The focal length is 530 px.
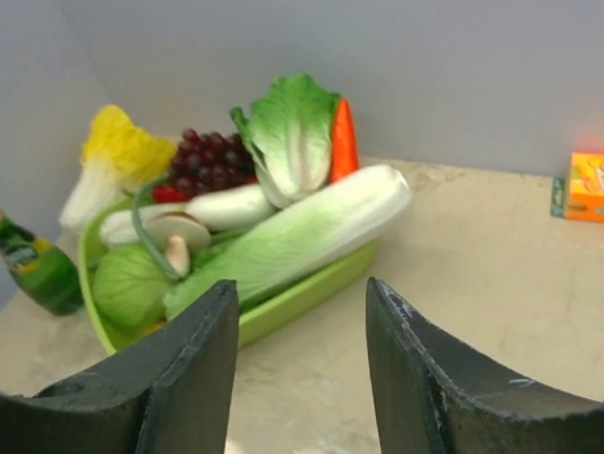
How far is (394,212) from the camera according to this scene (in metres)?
0.54

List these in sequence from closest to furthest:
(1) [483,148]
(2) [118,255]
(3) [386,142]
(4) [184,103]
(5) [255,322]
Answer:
(5) [255,322] → (2) [118,255] → (1) [483,148] → (3) [386,142] → (4) [184,103]

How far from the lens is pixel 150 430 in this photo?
6.4 cm

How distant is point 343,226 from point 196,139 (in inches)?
9.79

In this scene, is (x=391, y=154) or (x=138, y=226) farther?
(x=391, y=154)

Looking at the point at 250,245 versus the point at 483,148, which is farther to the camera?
the point at 483,148

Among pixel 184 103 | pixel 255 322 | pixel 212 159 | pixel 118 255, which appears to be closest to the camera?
pixel 255 322

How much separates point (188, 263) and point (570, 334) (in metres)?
0.43

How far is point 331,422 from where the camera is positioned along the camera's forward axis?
540mm

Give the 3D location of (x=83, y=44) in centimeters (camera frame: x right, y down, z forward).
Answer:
(-35.1, -29.2, 83.8)

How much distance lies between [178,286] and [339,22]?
37.1 centimetres

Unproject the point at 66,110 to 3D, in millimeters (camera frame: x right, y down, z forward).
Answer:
(-375, -186, 832)

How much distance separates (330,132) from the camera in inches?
25.10

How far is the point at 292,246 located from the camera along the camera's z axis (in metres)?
0.55

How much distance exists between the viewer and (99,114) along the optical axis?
80.7cm

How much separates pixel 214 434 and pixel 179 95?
2.631 ft

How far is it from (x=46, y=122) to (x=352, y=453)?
652 mm

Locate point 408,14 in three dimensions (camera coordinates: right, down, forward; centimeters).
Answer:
(12.2, -24.4, 59.9)

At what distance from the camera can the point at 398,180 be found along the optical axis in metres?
0.54

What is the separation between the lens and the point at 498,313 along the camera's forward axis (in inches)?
22.79

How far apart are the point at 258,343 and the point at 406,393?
1.794 feet

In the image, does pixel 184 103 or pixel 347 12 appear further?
pixel 184 103

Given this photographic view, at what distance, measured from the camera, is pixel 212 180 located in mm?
665
